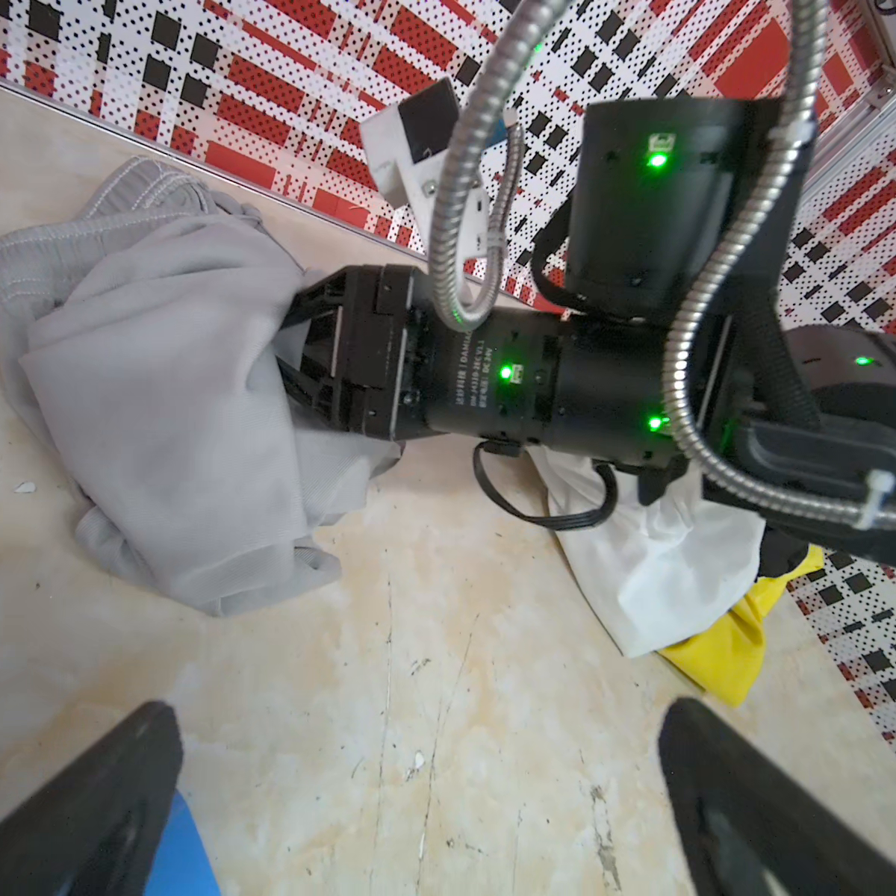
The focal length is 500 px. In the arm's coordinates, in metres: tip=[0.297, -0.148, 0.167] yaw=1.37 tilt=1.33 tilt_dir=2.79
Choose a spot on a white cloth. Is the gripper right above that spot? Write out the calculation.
White cloth: pixel (665, 564)
Where the gripper would land: (211, 870)
Offset right in the image ≈ 0.280 m
Offset up in the image ≈ 0.185 m
Image right, in the arm's axes = (cos(yaw), sin(yaw)) = (cos(1.37), sin(1.37)) = (0.199, 0.980)
Image up, in the arm's axes = (-sin(yaw), cos(yaw)) = (-0.980, 0.199)
Move = offset right × image right + offset up × image up = 0.280 × (0.199, 0.980) + 0.185 × (-0.980, 0.199) = (-0.126, 0.311) m
Goal = tip + move = (0.297, -0.148) + (-0.126, 0.311) = (0.171, 0.163) m
Distance to move = √((-0.126)² + 0.311²) = 0.336 m
Lined up (within 0.02 m)? 0.336 ≥ 0.02, so no
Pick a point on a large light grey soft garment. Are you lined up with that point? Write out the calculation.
Large light grey soft garment: pixel (137, 300)
Where the gripper would land: (211, 870)
Offset right in the image ≈ -0.099 m
Offset up in the image ≈ 0.159 m
Image right, in the arm's axes = (cos(yaw), sin(yaw)) = (cos(1.37), sin(1.37)) = (0.199, 0.980)
Image up, in the arm's axes = (-sin(yaw), cos(yaw)) = (-0.980, 0.199)
Move = offset right × image right + offset up × image up = -0.099 × (0.199, 0.980) + 0.159 × (-0.980, 0.199) = (-0.176, -0.065) m
Goal = tip + move = (0.297, -0.148) + (-0.176, -0.065) = (0.121, -0.213) m
Distance to move = √((-0.176)² + (-0.065)²) = 0.188 m
Lined up (within 0.02 m)? 0.188 ≥ 0.02, so no
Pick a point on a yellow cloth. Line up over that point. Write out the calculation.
Yellow cloth: pixel (720, 658)
Where the gripper would land: (211, 870)
Offset right in the image ≈ 0.356 m
Offset up in the image ≈ 0.147 m
Image right, in the arm's axes = (cos(yaw), sin(yaw)) = (cos(1.37), sin(1.37)) = (0.199, 0.980)
Image up, in the arm's axes = (-sin(yaw), cos(yaw)) = (-0.980, 0.199)
Move = offset right × image right + offset up × image up = 0.356 × (0.199, 0.980) + 0.147 × (-0.980, 0.199) = (-0.073, 0.378) m
Goal = tip + move = (0.297, -0.148) + (-0.073, 0.378) = (0.224, 0.230) m
Distance to move = √((-0.073)² + 0.378²) = 0.385 m
Lined up to begin with (within 0.02 m)? 0.385 ≥ 0.02, so no
